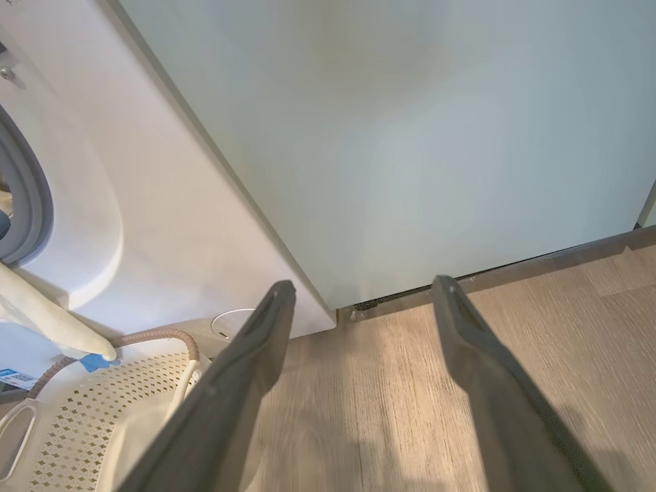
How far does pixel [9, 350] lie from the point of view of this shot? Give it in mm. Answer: I'd say 519 mm.
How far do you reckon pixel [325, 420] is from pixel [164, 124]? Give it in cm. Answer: About 40.9 cm, straight-line.
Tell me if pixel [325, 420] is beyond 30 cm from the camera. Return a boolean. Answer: True
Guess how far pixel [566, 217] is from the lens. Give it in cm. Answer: The depth is 36.1 cm.
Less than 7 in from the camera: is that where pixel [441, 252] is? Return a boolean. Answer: False
